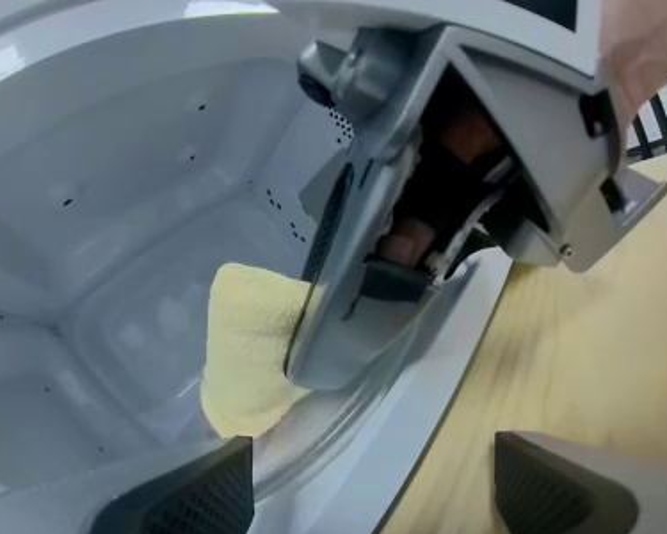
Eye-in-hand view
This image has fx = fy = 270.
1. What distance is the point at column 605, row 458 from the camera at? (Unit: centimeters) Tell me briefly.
That's 2.7 cm.
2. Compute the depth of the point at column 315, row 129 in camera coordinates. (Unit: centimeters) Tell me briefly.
Somewhere near 23.6 cm.
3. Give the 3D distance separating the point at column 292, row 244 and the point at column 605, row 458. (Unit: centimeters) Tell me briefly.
My estimate is 36.4 cm.
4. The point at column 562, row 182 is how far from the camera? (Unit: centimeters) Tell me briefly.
Roughly 5.5 cm from the viewpoint.
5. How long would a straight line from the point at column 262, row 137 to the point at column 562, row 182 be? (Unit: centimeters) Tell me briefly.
26.3 cm or so.
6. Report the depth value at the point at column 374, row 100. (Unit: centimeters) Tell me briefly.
Depth: 7.5 cm.
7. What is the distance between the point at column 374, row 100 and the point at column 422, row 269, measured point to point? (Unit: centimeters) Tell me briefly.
It's about 5.7 cm.
